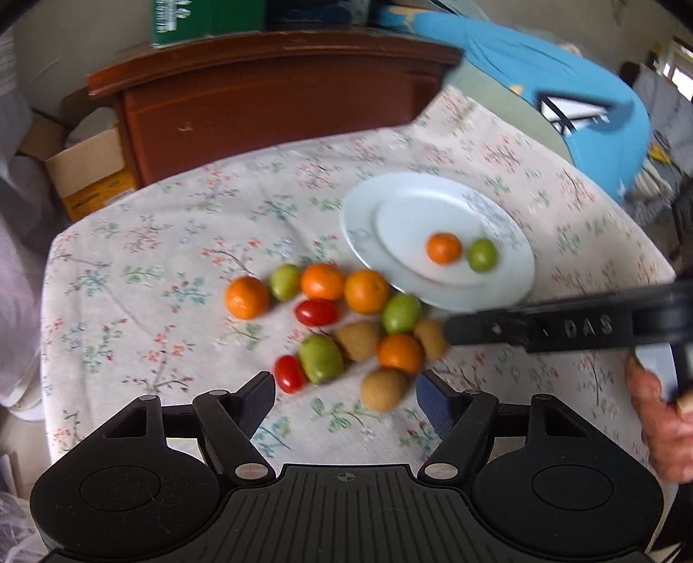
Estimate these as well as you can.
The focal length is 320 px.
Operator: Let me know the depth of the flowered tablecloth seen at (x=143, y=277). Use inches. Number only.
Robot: 9.6
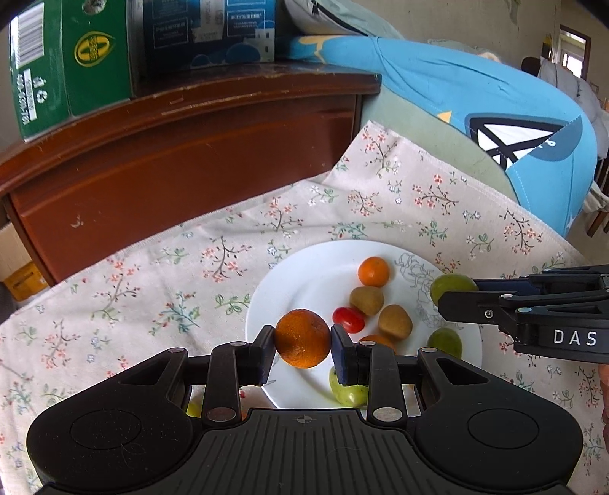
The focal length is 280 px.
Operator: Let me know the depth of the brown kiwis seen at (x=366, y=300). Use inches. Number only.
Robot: 8.9
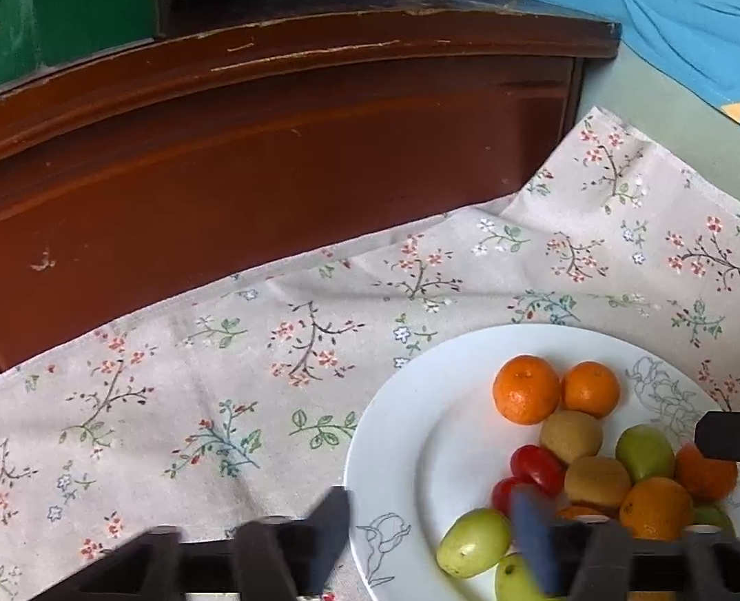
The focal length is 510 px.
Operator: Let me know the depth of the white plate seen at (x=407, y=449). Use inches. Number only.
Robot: 8.7
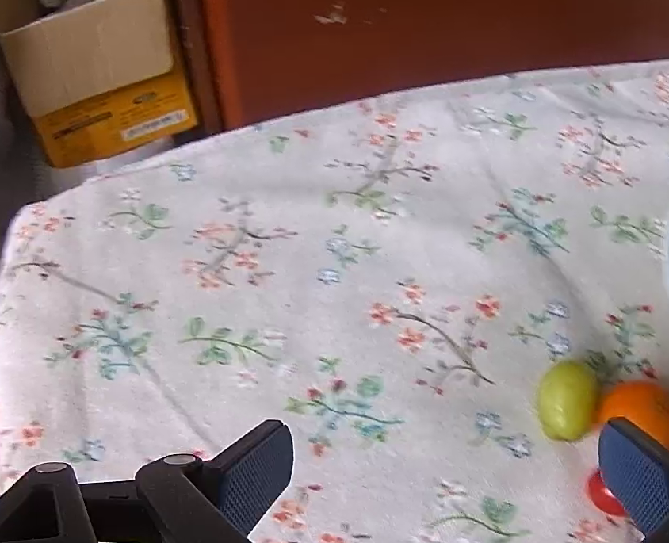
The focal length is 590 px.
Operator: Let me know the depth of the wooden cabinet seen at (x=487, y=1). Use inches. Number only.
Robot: 11.5
